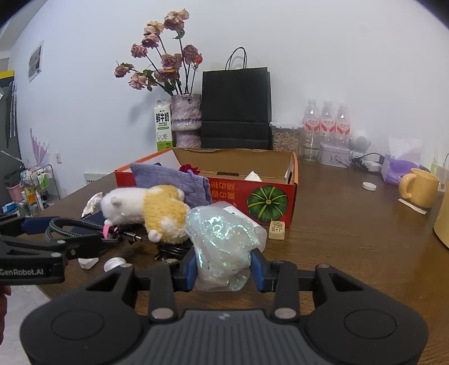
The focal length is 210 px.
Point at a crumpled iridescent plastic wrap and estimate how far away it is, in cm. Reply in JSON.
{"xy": [222, 241], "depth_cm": 12.8}
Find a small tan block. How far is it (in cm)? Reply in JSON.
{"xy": [276, 230], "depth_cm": 28.0}
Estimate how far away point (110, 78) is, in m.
0.888
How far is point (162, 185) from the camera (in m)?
0.295
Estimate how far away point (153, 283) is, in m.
0.075
